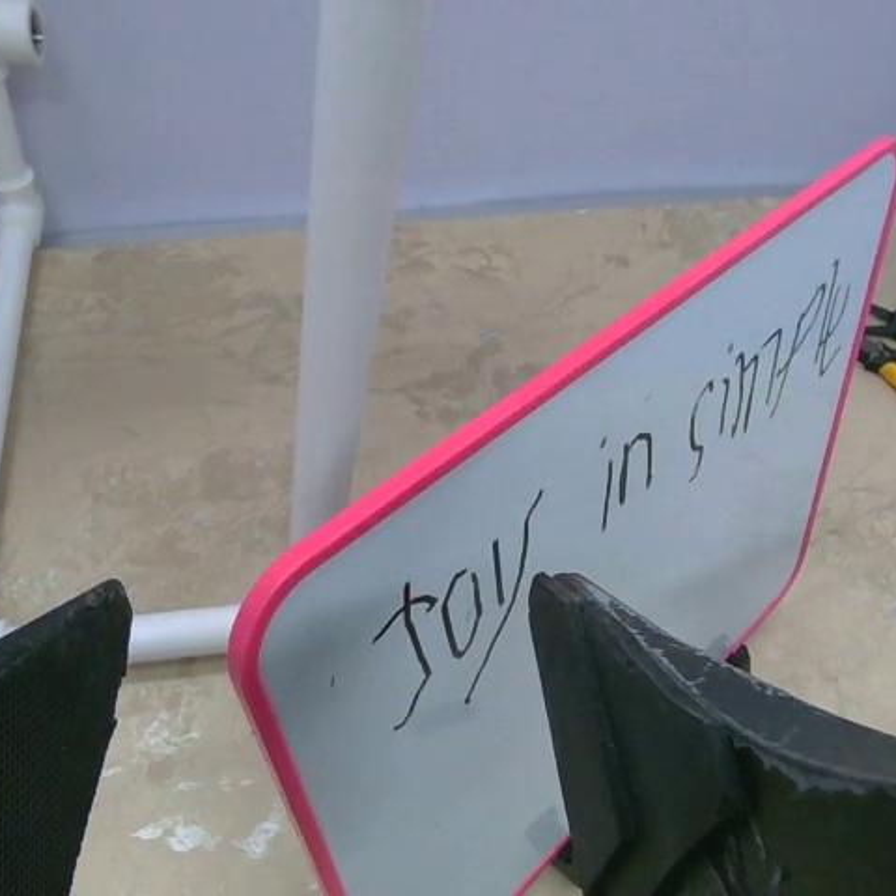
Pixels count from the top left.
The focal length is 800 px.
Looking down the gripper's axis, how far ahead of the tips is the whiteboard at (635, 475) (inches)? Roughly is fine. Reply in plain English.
Projected onto the approach axis, the distance from the fingertips to the whiteboard at (635, 475) comes to 4 inches.
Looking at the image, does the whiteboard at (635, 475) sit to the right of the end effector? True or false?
True
